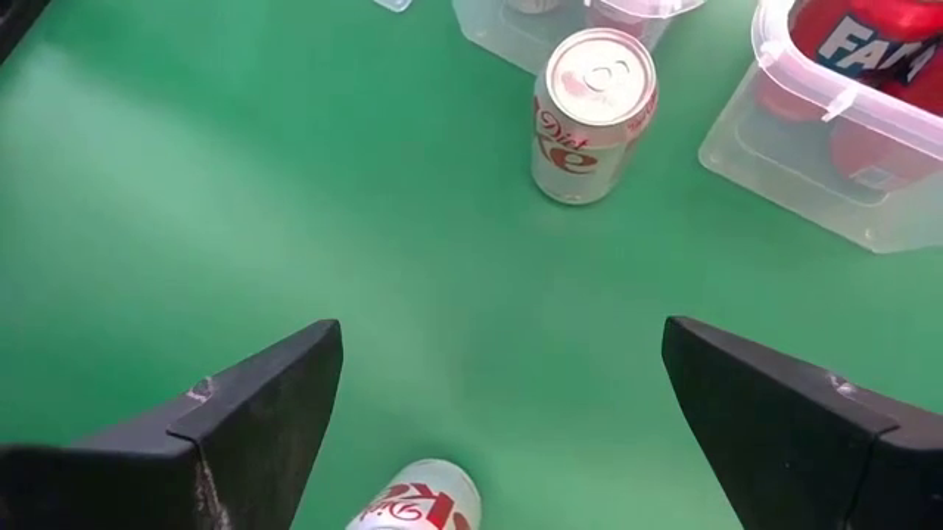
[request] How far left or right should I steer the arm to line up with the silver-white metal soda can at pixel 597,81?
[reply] 2.1 inches right
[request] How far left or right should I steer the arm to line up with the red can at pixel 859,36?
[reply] 7.9 inches right
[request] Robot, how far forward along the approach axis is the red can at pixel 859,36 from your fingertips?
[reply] 7.3 inches
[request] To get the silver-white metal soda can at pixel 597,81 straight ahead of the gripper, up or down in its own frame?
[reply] up
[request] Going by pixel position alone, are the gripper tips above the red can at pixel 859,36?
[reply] no
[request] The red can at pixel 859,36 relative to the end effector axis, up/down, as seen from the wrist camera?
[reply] 3.2 inches up
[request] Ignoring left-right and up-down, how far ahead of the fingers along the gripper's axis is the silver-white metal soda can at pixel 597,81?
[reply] 6.4 inches
